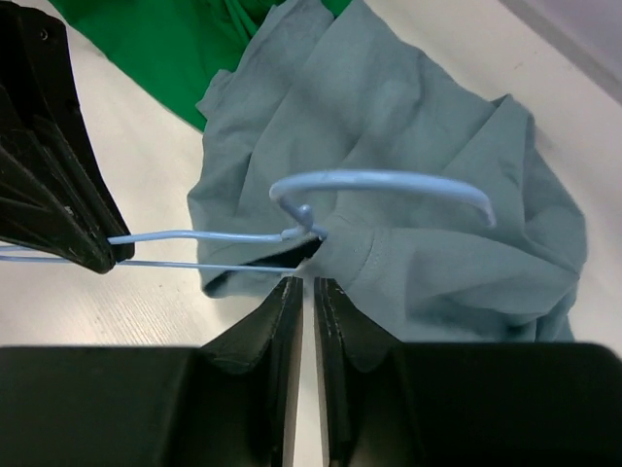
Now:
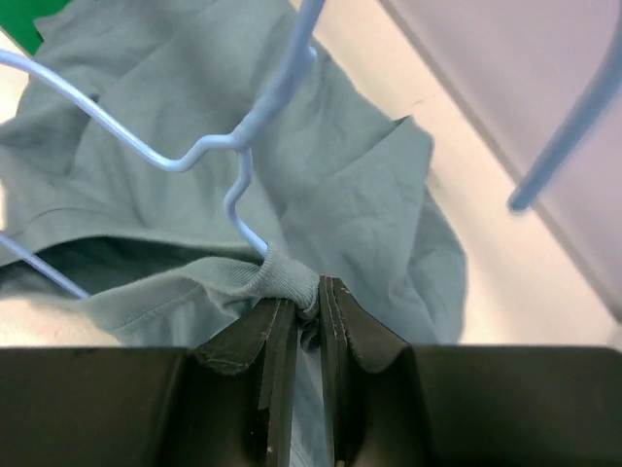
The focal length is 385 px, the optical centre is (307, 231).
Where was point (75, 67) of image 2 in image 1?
[231, 134]
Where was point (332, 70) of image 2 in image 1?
[428, 67]
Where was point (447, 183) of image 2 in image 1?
[560, 141]
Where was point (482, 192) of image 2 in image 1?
[602, 140]
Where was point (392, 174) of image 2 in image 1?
[498, 159]
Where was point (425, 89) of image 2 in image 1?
[524, 48]
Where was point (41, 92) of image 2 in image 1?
[218, 160]
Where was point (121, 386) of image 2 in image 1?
on the gripper
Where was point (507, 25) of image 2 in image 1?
out of view
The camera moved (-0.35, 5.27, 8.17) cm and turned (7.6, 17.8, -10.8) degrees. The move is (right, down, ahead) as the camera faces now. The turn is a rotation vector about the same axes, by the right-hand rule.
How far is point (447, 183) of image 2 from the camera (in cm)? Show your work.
In image 1: (560, 141)
Lens distortion: small
Corrected for the turn = (560, 141) rotated by (-7.6, -17.8, 10.8) degrees = (418, 233)
Shift in y = 233 - 183 = 50 px
Pixels from centre = 233 - 231 = 2 px
Depth = (focal length * move down - pixels from centre * move ahead) / shift = (385 * 5.27 - 2 * 8.17) / 50 = (2028.95 - 16.34) / 50 = 2012.61 / 50 = 40.3 cm
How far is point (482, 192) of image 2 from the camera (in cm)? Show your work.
In image 1: (602, 140)
Lens distortion: small
Corrected for the turn = (602, 140) rotated by (-7.6, -17.8, 10.8) degrees = (448, 240)
Shift in y = 240 - 192 = 48 px
Pixels from centre = 240 - 231 = 9 px
Depth = (focal length * move down - pixels from centre * move ahead) / shift = (385 * 5.27 - 9 * 8.17) / 48 = (2028.95 - 73.53) / 48 = 1955.42 / 48 = 40.7 cm
